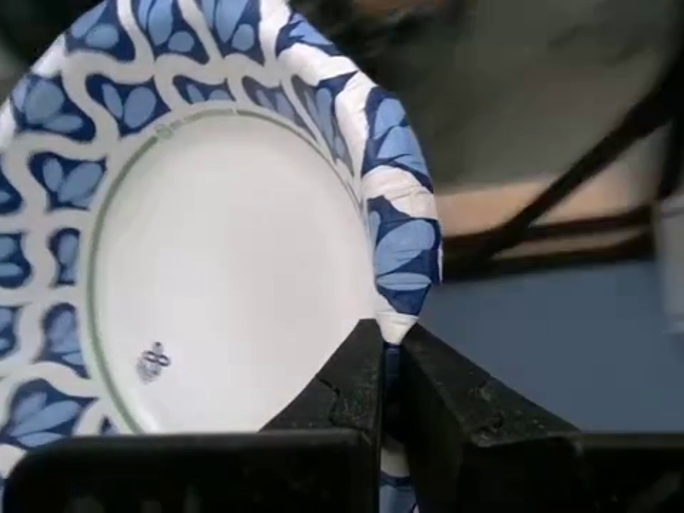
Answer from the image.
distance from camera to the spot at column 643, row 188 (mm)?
Its depth is about 564mm.
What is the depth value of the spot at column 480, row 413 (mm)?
Approximately 63mm.
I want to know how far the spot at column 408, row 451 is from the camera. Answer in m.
0.089m or so.
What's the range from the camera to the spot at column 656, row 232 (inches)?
Looks like 22.7in.
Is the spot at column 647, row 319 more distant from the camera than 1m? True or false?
false
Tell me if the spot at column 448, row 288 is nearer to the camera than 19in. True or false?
false
